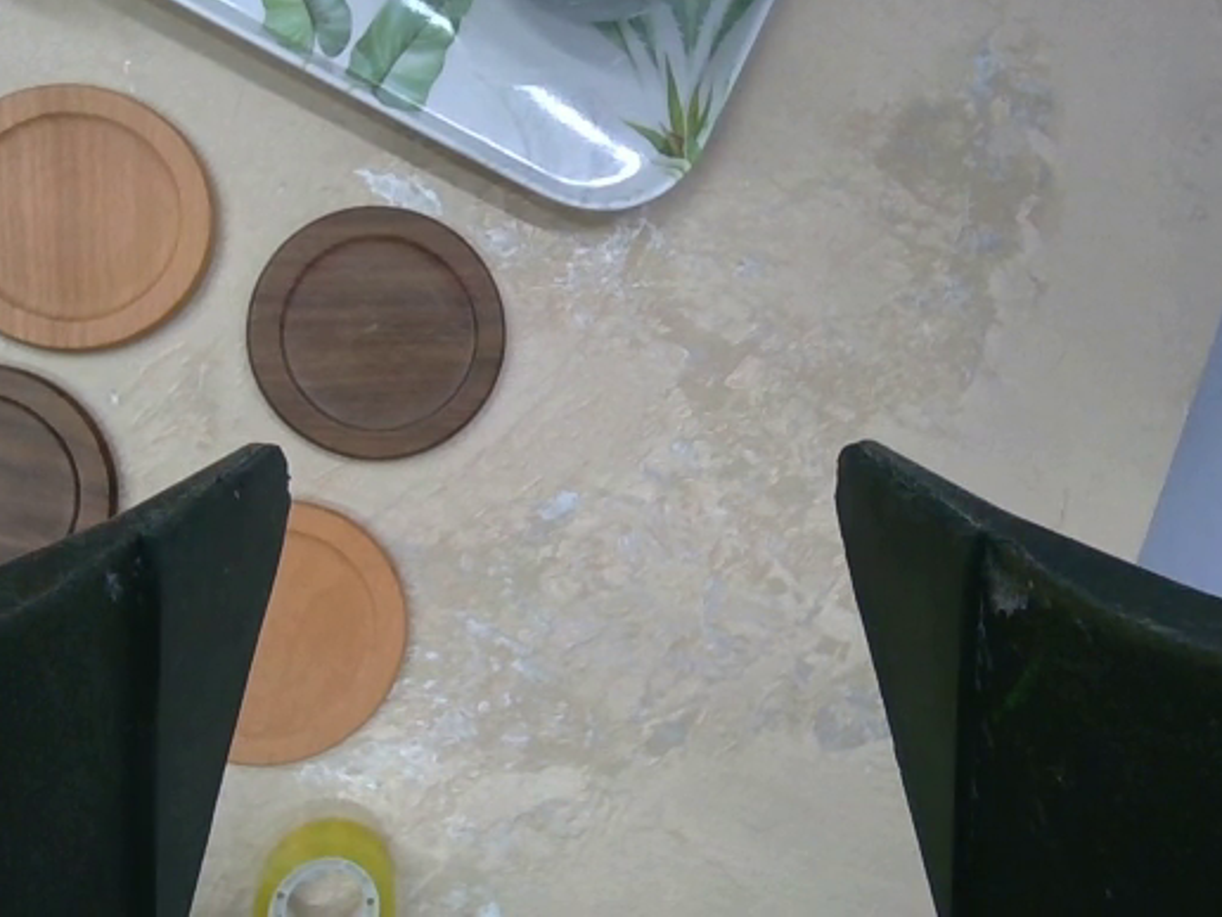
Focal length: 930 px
[request] Does the dark wooden coaster located at (375, 323) measure less than 13 cm from side to side? (yes/no)
[reply] Yes.
